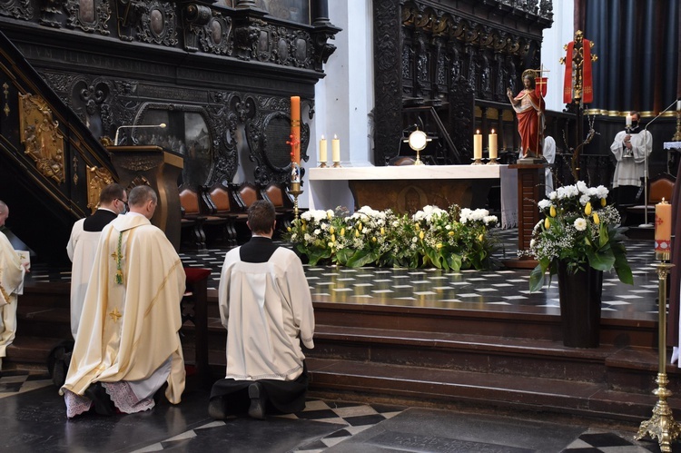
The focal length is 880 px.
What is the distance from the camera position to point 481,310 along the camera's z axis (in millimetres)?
6730

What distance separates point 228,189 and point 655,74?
1623 cm

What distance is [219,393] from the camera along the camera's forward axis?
5.75 m

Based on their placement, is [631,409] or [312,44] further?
[312,44]

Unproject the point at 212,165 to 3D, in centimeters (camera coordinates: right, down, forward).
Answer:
(-205, -98, 1409)

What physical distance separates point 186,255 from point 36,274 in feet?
7.72

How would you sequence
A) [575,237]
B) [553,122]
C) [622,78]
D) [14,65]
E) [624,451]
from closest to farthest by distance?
[624,451]
[575,237]
[14,65]
[553,122]
[622,78]

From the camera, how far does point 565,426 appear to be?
5.52 m

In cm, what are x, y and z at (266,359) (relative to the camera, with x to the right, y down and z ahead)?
(-49, 88, 579)

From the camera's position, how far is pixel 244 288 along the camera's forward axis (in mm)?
5867

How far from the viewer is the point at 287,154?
52.0 ft

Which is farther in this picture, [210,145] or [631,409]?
[210,145]

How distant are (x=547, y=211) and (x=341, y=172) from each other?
5.03m

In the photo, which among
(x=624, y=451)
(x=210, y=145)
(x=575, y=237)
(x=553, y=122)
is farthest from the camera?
(x=553, y=122)

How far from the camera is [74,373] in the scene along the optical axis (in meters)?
6.09

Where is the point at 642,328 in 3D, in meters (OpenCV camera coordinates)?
(2.09, 0.70, 6.07)

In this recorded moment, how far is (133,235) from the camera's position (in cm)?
614

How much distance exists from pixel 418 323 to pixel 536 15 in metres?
18.2

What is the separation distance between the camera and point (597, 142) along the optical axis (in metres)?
24.9

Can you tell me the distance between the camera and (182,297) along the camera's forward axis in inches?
250

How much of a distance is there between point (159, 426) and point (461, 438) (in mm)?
1951

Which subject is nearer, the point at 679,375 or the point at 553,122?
the point at 679,375

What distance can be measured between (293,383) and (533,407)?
1573mm
